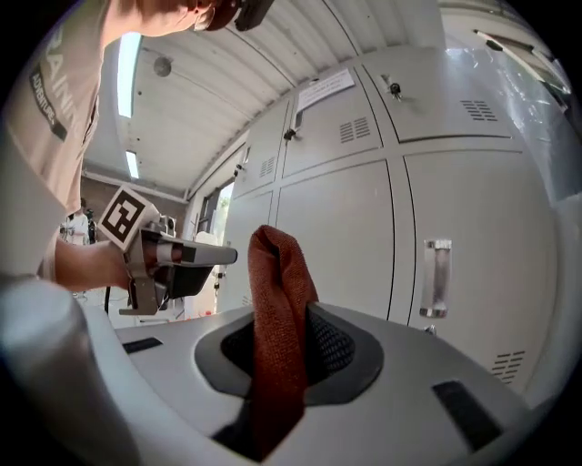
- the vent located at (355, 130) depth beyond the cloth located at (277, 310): 17 centimetres
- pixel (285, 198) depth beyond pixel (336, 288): 12 centimetres
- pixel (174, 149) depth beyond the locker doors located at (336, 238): 173 centimetres
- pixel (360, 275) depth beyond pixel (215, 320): 14 centimetres
